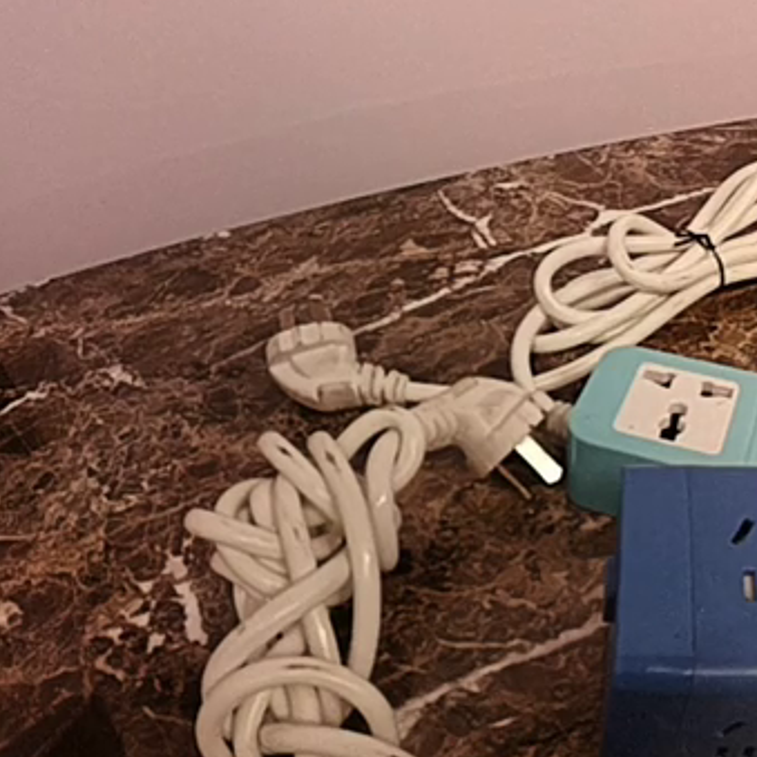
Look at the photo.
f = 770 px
**Question:** Which way do you tap the knotted white coil, left or right in this view, to open the gap between it and the white plug?
A) left
B) right
**Answer:** A)

**Question:** After rotating the image a quarter turn to the left, would the knotted white coil sit above or below the blue cube socket?
A) above
B) below
**Answer:** B)

**Question:** Does the white plug fail to be farther from the camera than the blue cube socket?
A) yes
B) no
**Answer:** B)

**Question:** Would the knotted white coil have a smaller row number than the white plug in an image array where row 0 is the top?
A) no
B) yes
**Answer:** A)

**Question:** If the blue cube socket is nudged a bit to the right in the camera view, does the horizontal gap between it and the white plug shrink?
A) no
B) yes
**Answer:** A)

**Question:** If the white plug and the blue cube socket were slid sideways until both sat on one line of sight from the camera, which would be hidden behind the other, the white plug or the blue cube socket?
A) the white plug
B) the blue cube socket
**Answer:** A)

